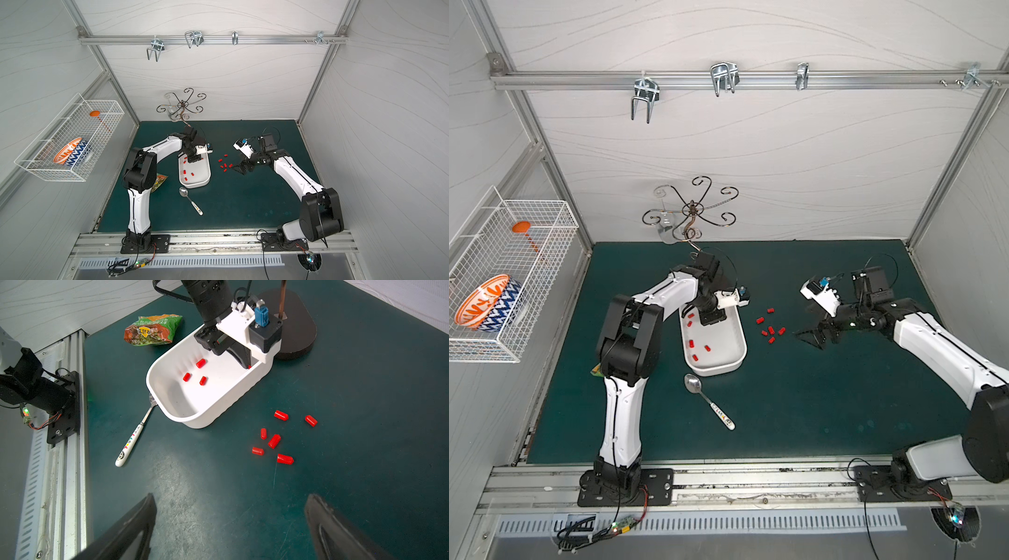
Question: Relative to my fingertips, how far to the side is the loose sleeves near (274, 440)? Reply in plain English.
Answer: The off-center distance of the loose sleeves near (274, 440) from the gripper centerline is 8.0 centimetres right.

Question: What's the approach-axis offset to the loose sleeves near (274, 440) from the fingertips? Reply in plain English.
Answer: The forward distance from the fingertips along the tool axis to the loose sleeves near (274, 440) is 16.4 centimetres.

